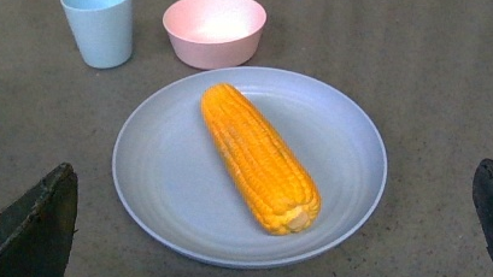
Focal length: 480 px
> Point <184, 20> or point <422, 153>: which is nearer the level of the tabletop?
point <422, 153>
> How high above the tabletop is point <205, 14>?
~2.8 cm
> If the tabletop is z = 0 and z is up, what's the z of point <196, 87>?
~2.7 cm
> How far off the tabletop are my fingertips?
~23.5 cm
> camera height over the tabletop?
~30.9 cm
